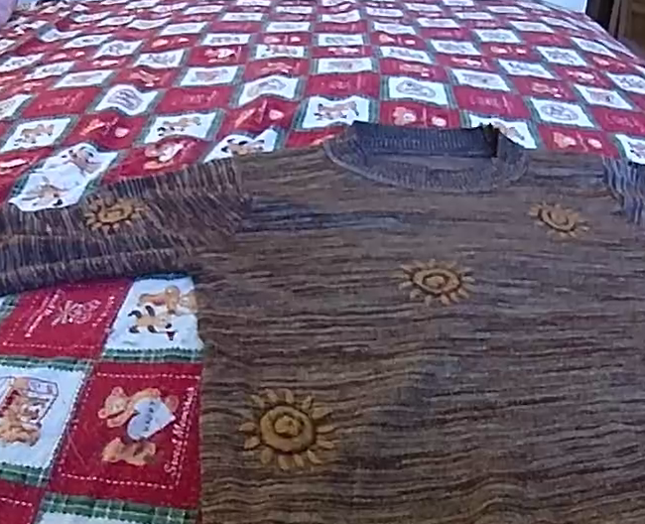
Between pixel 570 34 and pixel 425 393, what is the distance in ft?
3.37

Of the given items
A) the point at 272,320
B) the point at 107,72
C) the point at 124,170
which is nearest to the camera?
the point at 272,320

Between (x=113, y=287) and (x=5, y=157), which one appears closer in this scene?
(x=113, y=287)

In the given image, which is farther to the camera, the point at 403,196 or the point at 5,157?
the point at 5,157

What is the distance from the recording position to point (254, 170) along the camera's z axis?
547mm

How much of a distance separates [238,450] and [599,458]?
0.21 meters

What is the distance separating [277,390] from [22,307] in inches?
8.25

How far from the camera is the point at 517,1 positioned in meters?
1.40

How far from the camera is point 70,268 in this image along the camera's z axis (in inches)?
17.04

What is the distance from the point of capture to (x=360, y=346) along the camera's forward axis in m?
0.37

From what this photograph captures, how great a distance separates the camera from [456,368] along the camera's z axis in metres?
0.36

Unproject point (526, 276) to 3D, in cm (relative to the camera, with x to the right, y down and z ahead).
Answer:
(15.1, 0.8, 43.5)

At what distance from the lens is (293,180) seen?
1.777ft

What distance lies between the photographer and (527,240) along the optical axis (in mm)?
477

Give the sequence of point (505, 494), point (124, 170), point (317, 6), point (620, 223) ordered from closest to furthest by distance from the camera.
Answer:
point (505, 494), point (620, 223), point (124, 170), point (317, 6)

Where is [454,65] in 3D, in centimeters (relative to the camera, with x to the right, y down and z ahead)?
(20.0, -30.9, 88.9)

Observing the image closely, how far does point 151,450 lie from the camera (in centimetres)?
31.9

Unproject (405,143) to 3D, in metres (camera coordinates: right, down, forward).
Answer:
(0.083, -0.121, 0.605)

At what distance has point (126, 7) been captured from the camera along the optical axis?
1346mm

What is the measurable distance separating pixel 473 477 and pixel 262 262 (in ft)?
0.71

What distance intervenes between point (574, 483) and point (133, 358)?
0.28m

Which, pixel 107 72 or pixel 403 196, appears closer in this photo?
pixel 403 196

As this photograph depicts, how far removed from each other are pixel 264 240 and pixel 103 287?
0.416 feet
